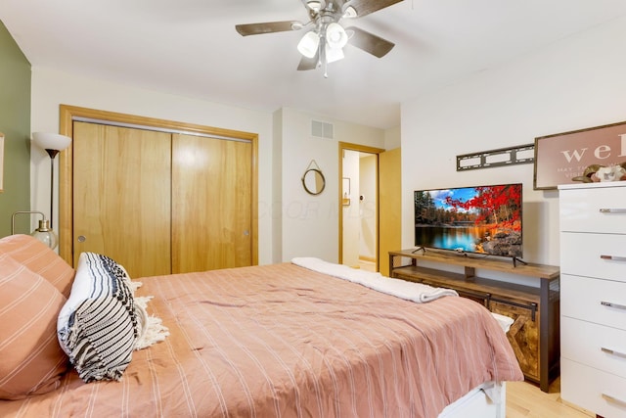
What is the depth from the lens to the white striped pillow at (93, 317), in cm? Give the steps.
Edge pixels: (118, 263), (84, 381)
Real span across the view ≈ 33.6 cm
Apparent span = √((118 - 84)² + (381 - 263)²) = 123 px
Focal length ≈ 290 px
Depth = focal length · real span / apparent span = 290 · 33.6 / 123 = 79.2 cm
